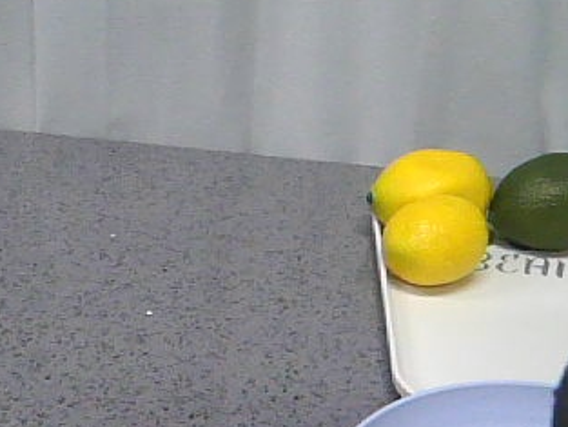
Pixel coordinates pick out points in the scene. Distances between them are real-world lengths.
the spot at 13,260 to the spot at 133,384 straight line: 155 mm
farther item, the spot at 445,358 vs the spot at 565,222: the spot at 565,222
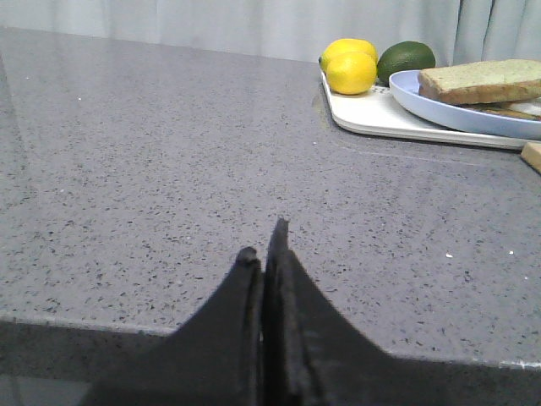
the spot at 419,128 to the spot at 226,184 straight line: 264 mm
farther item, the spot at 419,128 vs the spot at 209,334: the spot at 419,128
